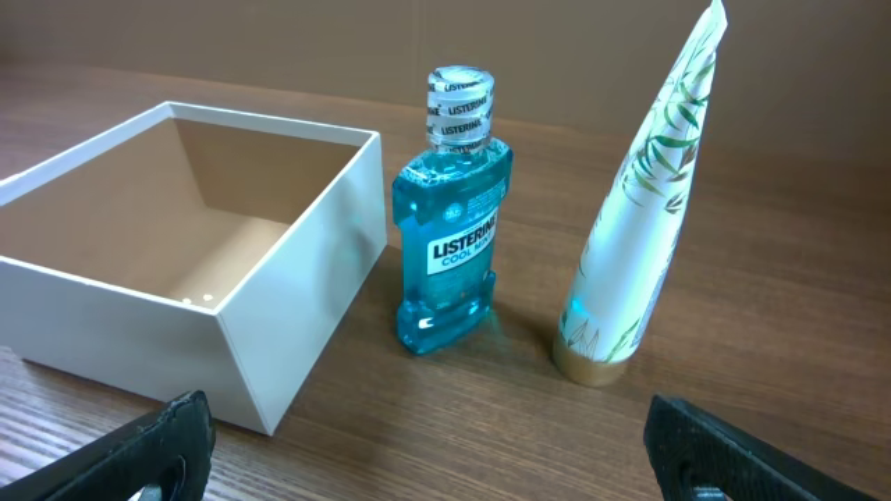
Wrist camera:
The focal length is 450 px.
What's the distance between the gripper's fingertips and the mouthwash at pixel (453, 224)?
About 15.5 centimetres.
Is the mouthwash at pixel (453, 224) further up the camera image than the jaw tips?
Yes.
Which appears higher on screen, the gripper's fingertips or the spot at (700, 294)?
The spot at (700, 294).
